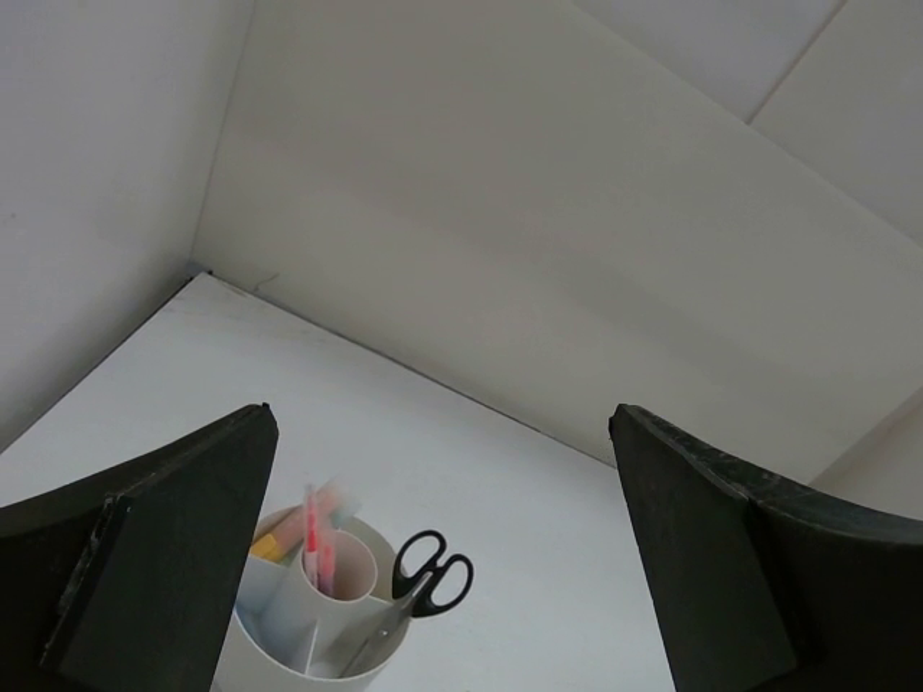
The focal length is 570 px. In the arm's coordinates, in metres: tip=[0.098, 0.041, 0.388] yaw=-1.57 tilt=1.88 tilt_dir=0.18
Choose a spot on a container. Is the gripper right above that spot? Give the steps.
Container: pixel (274, 666)
Where the gripper would land: below the image
Gap right in the image ~ 0.026 m
Gap up in the image ~ 0.090 m
Image right, in the arm's axes = (cos(yaw), sin(yaw)) = (cos(-1.57), sin(-1.57)) = (0.001, -1.000)
Image up, in the arm's axes = (-sin(yaw), cos(yaw)) = (1.000, 0.001)
Move = gap right * image right + gap up * image up = 0.026 * (0.001, -1.000) + 0.090 * (1.000, 0.001) = (0.090, -0.026) m
New position = tip + move = (0.098, 0.041) + (0.090, -0.026) = (0.188, 0.015) m
Distance to move = sqrt(0.090**2 + (-0.026)**2) = 0.094 m
Lined up (within 0.02 m)? 0.094 >= 0.02, so no
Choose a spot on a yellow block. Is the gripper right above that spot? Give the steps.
Yellow block: pixel (268, 547)
Where the gripper would land: below the image
Gap right in the image ~ -0.003 m
Gap up in the image ~ 0.185 m
Image right, in the arm's axes = (cos(yaw), sin(yaw)) = (cos(-1.57), sin(-1.57)) = (0.001, -1.000)
Image up, in the arm's axes = (-sin(yaw), cos(yaw)) = (1.000, 0.001)
Move = gap right * image right + gap up * image up = -0.003 * (0.001, -1.000) + 0.185 * (1.000, 0.001) = (0.185, 0.003) m
New position = tip + move = (0.098, 0.041) + (0.185, 0.003) = (0.283, 0.044) m
Distance to move = sqrt(0.185**2 + 0.003**2) = 0.185 m
Lined up (within 0.02 m)? 0.185 >= 0.02, so no
